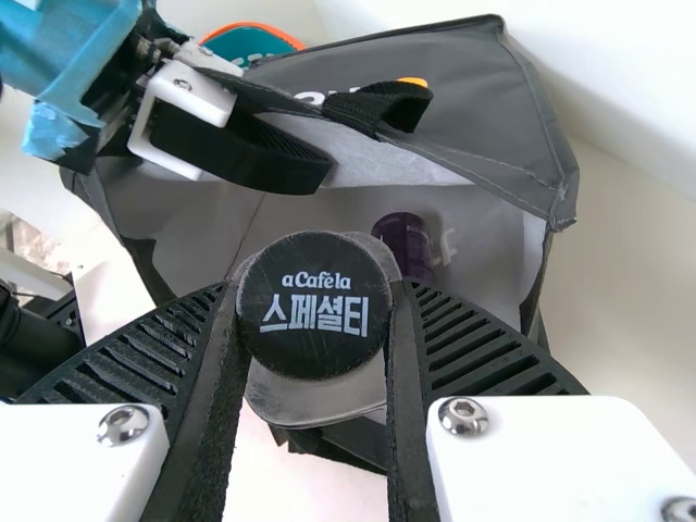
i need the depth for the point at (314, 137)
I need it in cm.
23 cm

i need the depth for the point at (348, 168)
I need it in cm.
24 cm

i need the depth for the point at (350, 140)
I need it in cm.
23 cm

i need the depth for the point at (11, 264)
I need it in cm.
102 cm

